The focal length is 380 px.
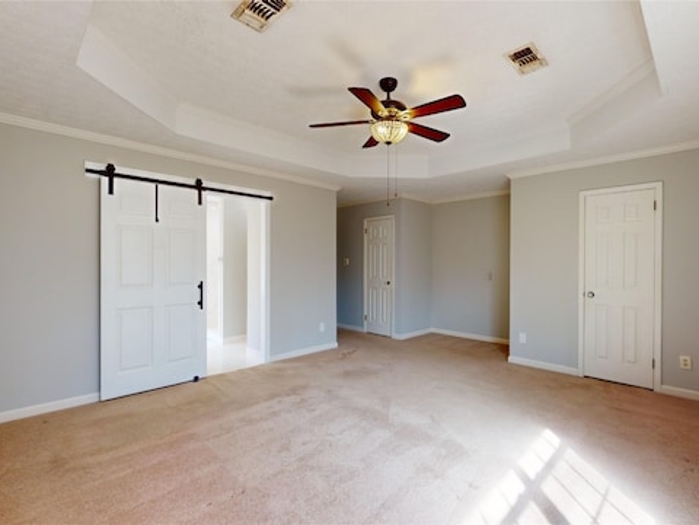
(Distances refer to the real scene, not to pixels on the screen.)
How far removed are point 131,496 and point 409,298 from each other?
499 cm

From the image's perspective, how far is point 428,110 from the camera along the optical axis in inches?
102

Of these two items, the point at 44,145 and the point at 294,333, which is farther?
the point at 294,333

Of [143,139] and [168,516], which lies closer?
[168,516]

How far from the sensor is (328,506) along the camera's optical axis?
205cm

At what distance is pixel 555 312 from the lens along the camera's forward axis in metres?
4.48

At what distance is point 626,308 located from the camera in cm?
392

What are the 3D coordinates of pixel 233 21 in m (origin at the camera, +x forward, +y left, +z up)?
(2.30, 0.68, 1.44)

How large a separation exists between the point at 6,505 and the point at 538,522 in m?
2.82

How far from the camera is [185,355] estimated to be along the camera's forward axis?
14.0ft

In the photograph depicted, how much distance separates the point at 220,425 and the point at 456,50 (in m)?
3.32

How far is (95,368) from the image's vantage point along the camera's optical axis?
3694 millimetres

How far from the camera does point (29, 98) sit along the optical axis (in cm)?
292

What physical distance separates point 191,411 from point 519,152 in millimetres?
4262

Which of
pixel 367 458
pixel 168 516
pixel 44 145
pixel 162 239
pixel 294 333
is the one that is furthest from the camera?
pixel 294 333

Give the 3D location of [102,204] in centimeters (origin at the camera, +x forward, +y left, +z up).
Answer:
(369, 228, 54)

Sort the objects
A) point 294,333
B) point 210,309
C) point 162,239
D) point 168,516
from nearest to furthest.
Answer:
1. point 168,516
2. point 162,239
3. point 294,333
4. point 210,309

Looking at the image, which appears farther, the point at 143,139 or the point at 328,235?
the point at 328,235

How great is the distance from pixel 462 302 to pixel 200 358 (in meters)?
4.29

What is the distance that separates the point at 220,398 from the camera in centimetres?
372

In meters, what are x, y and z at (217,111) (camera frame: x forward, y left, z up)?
(3.70, 1.24, 1.44)

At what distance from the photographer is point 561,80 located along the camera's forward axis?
287 centimetres

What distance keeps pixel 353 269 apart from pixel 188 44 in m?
5.14
